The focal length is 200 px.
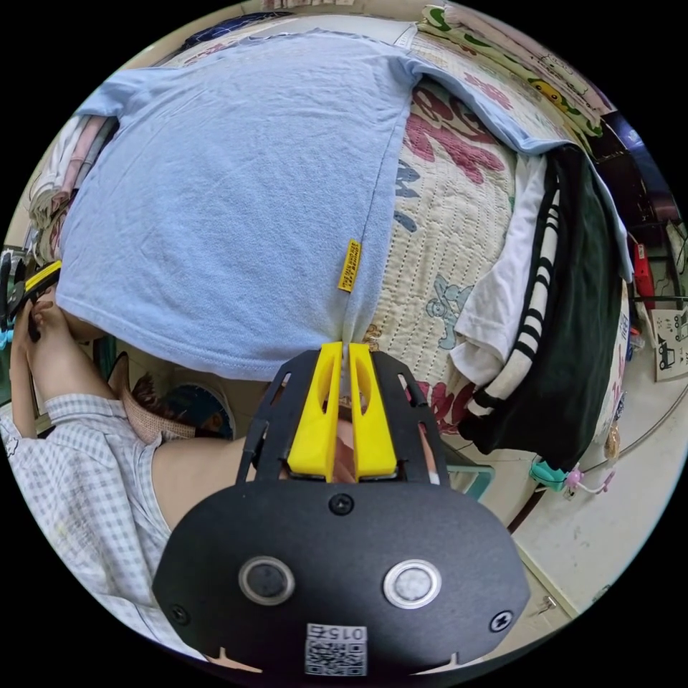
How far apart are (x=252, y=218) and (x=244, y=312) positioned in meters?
0.08

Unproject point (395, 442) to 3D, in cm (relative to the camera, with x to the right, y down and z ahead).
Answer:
(1.8, 3.2, 6.6)

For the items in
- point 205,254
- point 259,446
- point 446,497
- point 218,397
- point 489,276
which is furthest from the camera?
point 218,397

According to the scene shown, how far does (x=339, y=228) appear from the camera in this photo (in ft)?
0.50

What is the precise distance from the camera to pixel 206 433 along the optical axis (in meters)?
0.46

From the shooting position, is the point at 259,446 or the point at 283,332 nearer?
the point at 259,446

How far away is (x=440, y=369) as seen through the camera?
19.9 cm

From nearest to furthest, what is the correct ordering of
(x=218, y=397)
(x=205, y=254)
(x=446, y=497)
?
1. (x=446, y=497)
2. (x=205, y=254)
3. (x=218, y=397)

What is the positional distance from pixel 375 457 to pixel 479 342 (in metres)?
0.17

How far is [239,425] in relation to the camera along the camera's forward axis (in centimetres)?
71.6

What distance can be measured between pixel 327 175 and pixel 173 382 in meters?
0.90

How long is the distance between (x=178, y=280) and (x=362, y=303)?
16.3cm

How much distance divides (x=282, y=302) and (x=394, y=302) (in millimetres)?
100

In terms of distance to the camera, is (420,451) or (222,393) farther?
(222,393)

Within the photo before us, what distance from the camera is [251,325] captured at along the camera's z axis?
0.15 m

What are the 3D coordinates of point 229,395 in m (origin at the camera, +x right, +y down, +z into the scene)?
(-0.436, 0.168, 0.696)

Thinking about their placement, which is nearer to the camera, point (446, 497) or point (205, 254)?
point (446, 497)

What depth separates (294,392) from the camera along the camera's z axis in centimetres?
8.6

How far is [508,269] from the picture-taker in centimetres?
15.2

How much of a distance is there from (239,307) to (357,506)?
0.505 ft

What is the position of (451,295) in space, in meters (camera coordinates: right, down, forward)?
(0.112, -0.057, 0.187)

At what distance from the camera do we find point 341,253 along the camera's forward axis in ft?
0.52

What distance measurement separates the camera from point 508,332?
150 mm
